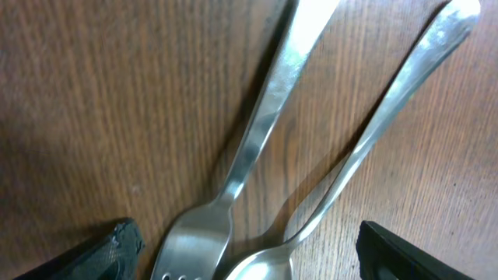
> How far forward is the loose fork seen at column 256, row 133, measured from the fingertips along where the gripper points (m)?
0.014 m
